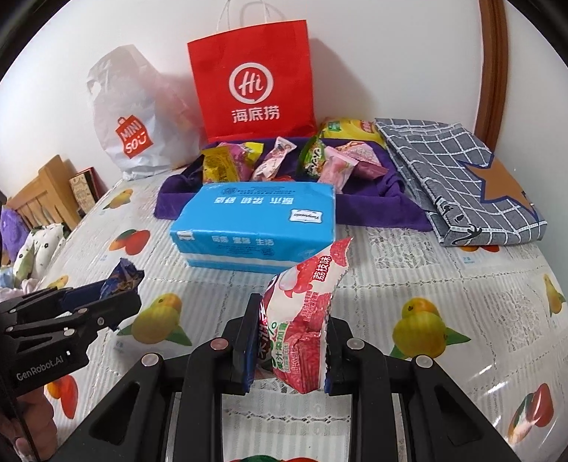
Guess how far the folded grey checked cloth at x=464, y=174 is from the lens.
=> 31 centimetres
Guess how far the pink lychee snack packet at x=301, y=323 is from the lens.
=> 8 centimetres
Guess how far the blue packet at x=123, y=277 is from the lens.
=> 14 centimetres
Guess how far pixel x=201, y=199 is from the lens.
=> 23 centimetres
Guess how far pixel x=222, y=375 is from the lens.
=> 6 centimetres
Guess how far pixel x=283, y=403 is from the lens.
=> 13 centimetres
